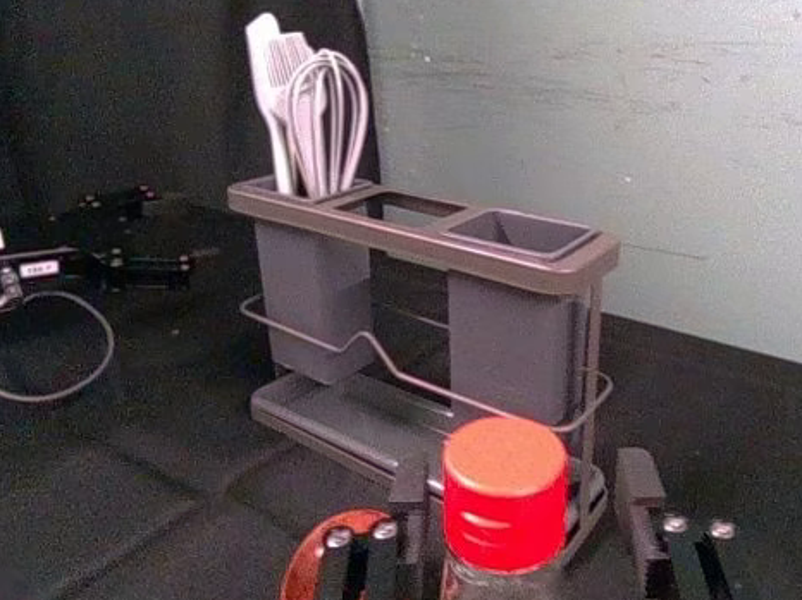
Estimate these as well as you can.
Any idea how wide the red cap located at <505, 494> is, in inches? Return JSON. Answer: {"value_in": 1.1}
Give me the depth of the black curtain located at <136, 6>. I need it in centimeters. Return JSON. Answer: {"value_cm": 84.9}
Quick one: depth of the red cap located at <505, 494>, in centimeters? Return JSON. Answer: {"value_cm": 14.5}
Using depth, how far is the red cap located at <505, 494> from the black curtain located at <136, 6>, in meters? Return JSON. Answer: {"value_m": 0.894}
